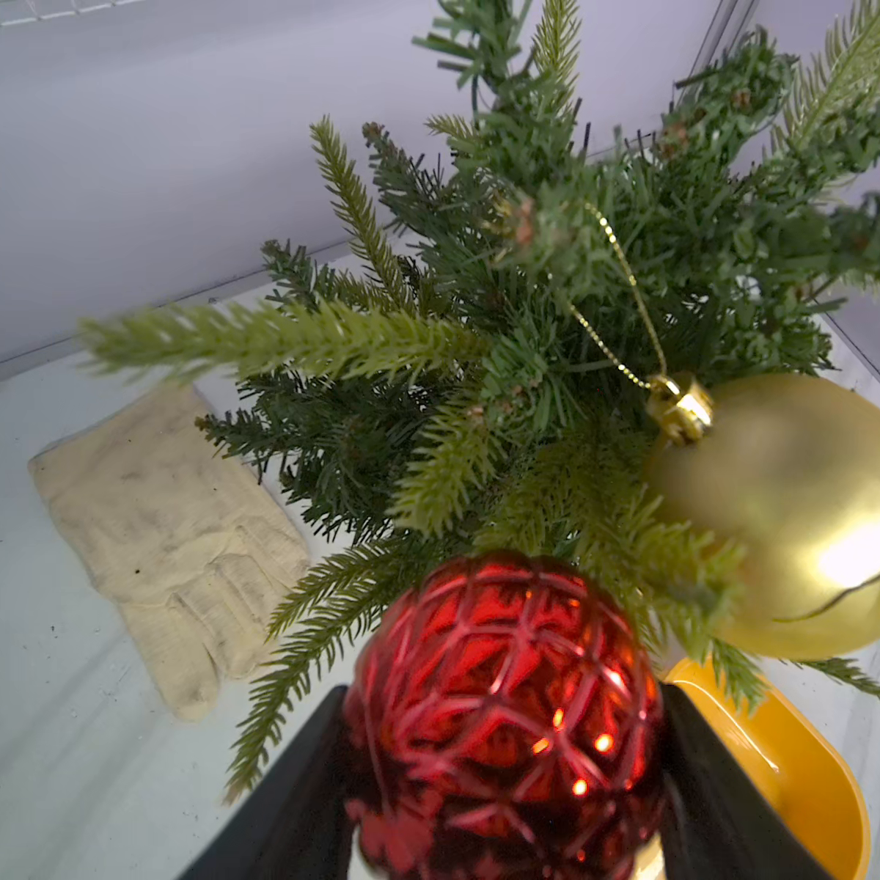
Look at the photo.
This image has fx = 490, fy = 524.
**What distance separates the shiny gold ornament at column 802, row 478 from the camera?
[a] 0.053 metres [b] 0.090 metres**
[b]

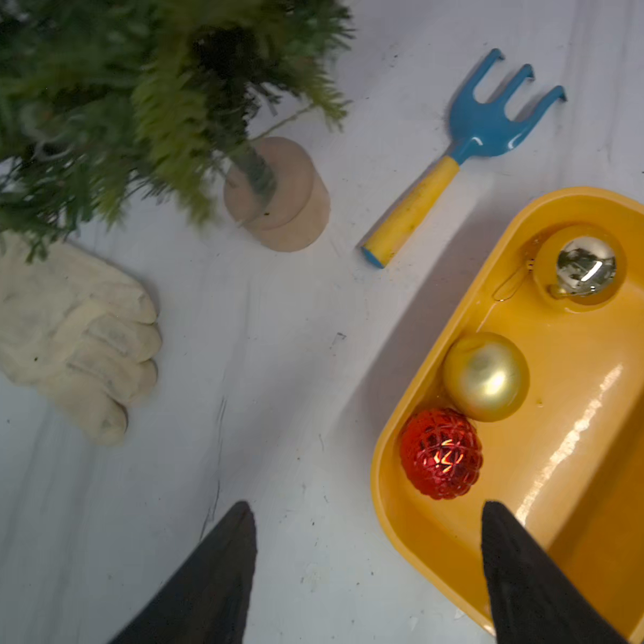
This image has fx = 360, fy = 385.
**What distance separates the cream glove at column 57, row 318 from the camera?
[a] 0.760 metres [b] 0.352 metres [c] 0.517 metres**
[b]

